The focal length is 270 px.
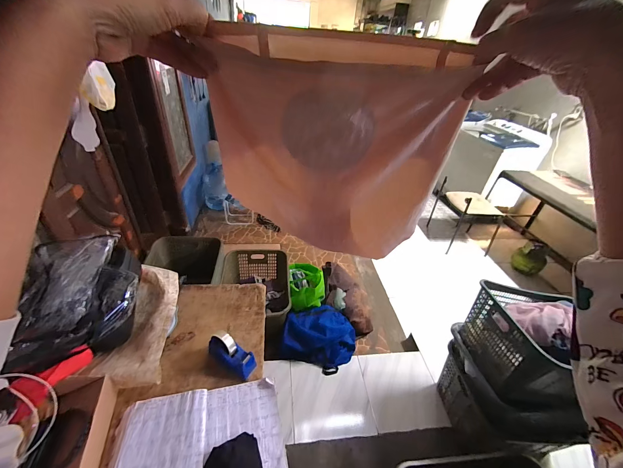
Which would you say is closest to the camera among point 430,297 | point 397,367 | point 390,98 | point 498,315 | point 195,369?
point 390,98

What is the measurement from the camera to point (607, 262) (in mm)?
187

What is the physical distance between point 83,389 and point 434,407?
145.5cm

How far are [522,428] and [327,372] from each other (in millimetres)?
852

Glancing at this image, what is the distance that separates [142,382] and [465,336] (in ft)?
4.13

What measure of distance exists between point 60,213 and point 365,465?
1.51 metres

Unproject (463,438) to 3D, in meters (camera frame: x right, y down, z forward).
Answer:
(0.609, 0.822, 1.069)

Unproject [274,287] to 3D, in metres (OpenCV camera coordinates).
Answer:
(-0.241, 0.350, 1.748)

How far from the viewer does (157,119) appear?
172.6 centimetres

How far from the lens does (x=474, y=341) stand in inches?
45.03

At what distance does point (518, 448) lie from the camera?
931 millimetres

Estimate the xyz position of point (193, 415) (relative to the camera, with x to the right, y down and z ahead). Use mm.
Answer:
(-319, 492, 720)

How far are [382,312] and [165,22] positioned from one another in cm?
202.5

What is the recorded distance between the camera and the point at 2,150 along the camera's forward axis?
0.14 m

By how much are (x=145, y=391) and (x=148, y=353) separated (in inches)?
4.62

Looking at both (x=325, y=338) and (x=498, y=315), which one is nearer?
(x=498, y=315)

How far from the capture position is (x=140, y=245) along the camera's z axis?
1.66 meters

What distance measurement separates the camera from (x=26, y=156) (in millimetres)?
151

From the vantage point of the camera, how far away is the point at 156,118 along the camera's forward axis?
1724mm

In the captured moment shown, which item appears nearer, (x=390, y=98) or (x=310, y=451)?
(x=390, y=98)

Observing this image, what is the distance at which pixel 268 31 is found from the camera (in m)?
0.25

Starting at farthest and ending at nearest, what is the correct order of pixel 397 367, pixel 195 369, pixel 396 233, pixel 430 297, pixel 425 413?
pixel 430 297 → pixel 397 367 → pixel 425 413 → pixel 195 369 → pixel 396 233

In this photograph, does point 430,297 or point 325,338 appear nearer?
point 325,338
